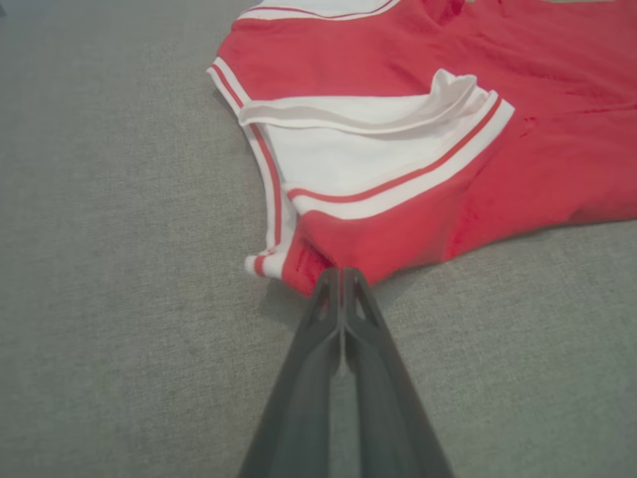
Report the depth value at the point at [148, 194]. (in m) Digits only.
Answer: 0.174
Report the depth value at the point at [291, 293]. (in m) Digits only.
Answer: 0.149
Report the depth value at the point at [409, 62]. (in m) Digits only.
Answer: 0.223
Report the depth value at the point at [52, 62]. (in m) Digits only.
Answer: 0.243
